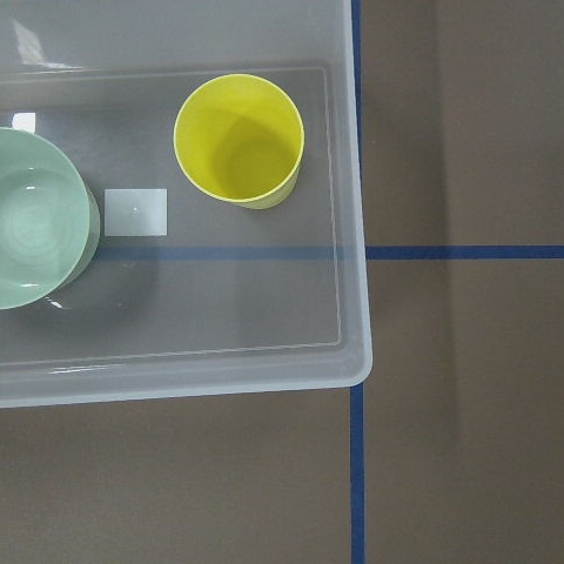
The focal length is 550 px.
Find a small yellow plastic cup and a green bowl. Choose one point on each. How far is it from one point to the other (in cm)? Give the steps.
Small yellow plastic cup: pixel (239, 126), depth ≈ 38.3 cm
Green bowl: pixel (38, 206), depth ≈ 40.0 cm
Difference across the image ≈ 16.0 cm
Depth difference = 40.0 - 38.3 = 1.7 cm
Total distance = √(difference across the image² + depth difference²) = √(16.0² + 1.7²) = 16.1 cm
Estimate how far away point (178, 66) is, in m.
0.409
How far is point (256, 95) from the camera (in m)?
0.345
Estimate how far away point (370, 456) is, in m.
0.403
